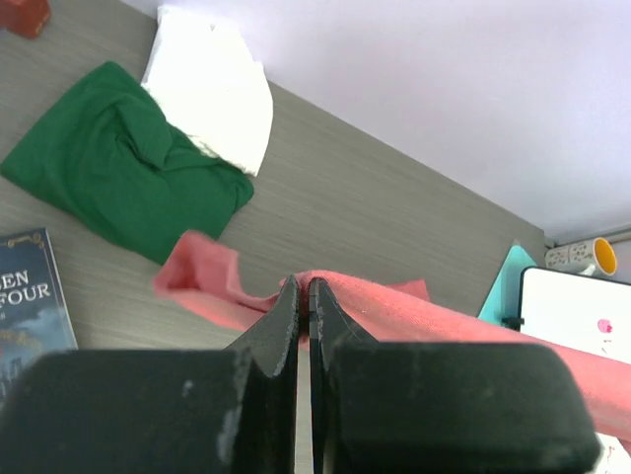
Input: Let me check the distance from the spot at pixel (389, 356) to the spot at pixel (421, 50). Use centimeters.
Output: They're about 62.1 centimeters apart.
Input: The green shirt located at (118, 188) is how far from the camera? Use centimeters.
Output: About 47.4 centimeters from the camera.
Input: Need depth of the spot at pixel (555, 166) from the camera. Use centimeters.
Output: It's 72.8 centimeters away.
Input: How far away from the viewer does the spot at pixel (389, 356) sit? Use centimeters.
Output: It's roughly 3.4 centimeters from the lens.
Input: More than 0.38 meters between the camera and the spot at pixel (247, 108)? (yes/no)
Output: Yes
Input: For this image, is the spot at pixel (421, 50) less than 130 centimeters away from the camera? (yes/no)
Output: Yes
